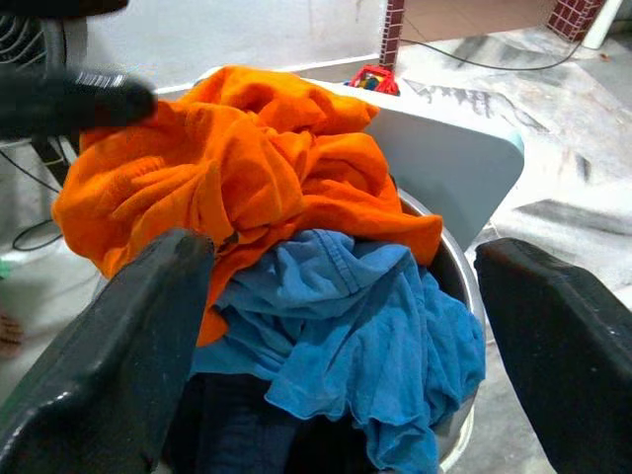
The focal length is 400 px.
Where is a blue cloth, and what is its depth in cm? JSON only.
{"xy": [337, 318], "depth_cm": 26.4}
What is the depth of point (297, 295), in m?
0.244
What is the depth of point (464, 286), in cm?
33.7
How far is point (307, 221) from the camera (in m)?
0.257
